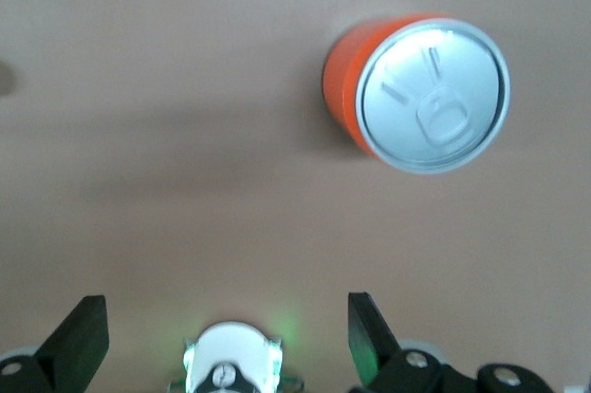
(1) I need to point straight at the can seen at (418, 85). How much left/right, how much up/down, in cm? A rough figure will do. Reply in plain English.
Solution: Needs 19 centimetres right and 10 centimetres up to point at the can seen at (418, 85).
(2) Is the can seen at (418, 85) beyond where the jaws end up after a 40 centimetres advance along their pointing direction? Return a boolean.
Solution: False
